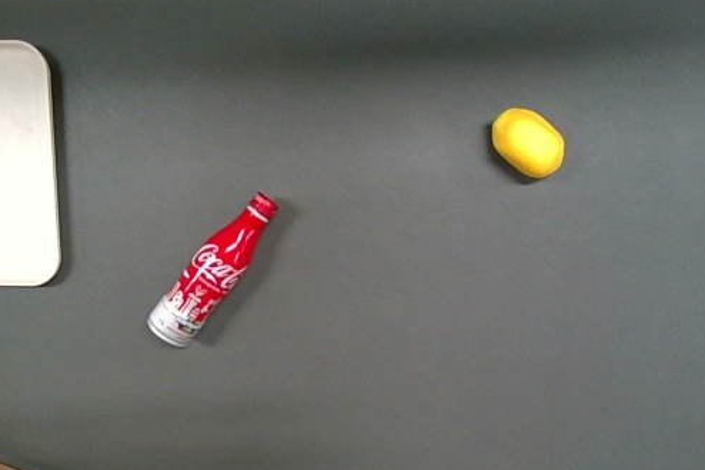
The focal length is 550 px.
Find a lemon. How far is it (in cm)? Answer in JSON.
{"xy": [528, 145], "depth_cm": 55.9}
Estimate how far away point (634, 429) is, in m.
0.632
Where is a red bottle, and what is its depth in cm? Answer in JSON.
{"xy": [211, 270], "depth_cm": 57.8}
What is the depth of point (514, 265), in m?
0.613
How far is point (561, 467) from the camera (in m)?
0.641
